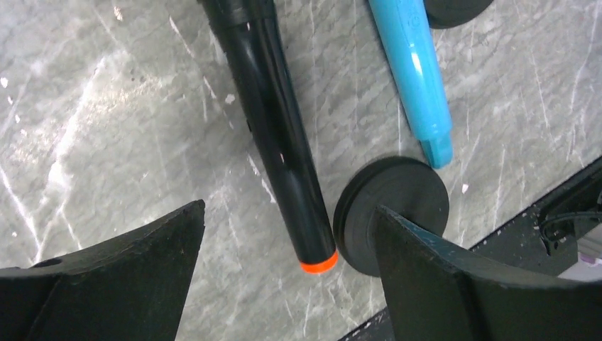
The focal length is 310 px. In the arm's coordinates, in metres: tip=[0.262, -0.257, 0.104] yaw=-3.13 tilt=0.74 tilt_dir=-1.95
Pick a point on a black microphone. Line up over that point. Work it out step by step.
Black microphone: at (243, 20)
Where the gripper would land: (252, 170)
Offset right in the image ~ -0.011 m
Offset up in the image ~ 0.094 m
Image right, in the arm's axes = (cos(yaw), sin(yaw)) = (cos(-3.13), sin(-3.13)) = (-1.000, -0.012)
Image up, in the arm's axes = (-sin(yaw), cos(yaw)) = (0.012, -1.000)
Move = offset right * image right + offset up * image up = -0.011 * (-1.000, -0.012) + 0.094 * (0.012, -1.000) = (0.012, -0.094) m
Target = tip + move = (0.262, -0.257) + (0.012, -0.094) = (0.274, -0.351) m
Distance to move = sqrt(0.012**2 + (-0.094)**2) = 0.095 m
Lined up before the move (within 0.02 m)? 0.095 >= 0.02, so no
